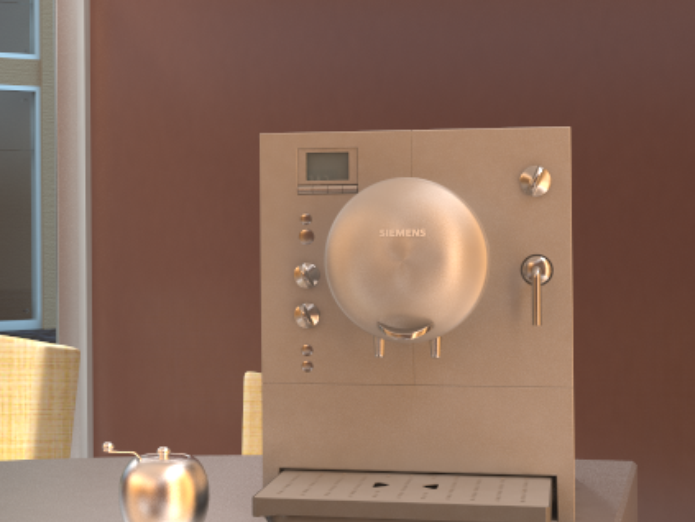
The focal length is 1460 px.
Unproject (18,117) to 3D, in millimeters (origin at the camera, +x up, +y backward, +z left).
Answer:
(642, -6412, 1468)

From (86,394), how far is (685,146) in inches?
149

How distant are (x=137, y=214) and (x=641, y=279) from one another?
10.0 ft

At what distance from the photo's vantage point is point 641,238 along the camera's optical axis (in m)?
3.60

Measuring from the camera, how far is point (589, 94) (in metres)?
3.78

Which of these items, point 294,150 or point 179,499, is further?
point 294,150

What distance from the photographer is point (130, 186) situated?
6227mm

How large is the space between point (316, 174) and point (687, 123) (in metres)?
2.30

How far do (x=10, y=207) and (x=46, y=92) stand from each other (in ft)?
1.81

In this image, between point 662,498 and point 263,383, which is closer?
point 263,383

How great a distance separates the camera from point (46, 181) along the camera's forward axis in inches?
256

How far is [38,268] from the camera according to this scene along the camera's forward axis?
648cm

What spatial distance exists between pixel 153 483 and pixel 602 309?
2711 mm

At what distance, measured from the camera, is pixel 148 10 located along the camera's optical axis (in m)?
6.07

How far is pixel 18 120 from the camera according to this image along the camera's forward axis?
6413 millimetres

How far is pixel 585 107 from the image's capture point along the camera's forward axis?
380 cm

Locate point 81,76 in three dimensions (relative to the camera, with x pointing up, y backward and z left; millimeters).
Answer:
(839, -6531, 1209)

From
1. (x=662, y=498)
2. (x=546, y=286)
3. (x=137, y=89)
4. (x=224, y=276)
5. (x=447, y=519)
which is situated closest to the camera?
(x=447, y=519)

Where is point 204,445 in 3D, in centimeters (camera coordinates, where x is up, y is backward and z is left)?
(-73, -576, 57)

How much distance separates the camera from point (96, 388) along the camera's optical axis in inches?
257

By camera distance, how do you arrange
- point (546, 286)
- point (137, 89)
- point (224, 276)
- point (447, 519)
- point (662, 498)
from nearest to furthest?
point (447, 519)
point (546, 286)
point (662, 498)
point (224, 276)
point (137, 89)

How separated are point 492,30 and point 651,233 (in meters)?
0.92
